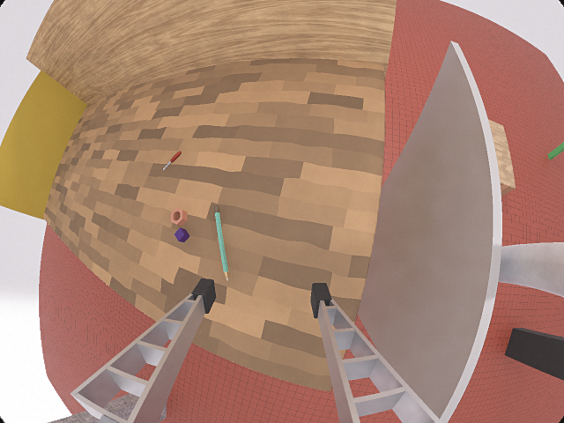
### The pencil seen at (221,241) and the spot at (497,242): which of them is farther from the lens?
The pencil seen at (221,241)

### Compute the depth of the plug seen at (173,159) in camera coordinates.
18.4 inches

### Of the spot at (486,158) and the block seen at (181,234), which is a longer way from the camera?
The block seen at (181,234)

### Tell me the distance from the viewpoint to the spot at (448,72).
12.7 inches

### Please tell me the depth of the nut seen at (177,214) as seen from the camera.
16.8 inches

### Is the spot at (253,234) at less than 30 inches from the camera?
Yes

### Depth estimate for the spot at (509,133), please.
42.5 inches

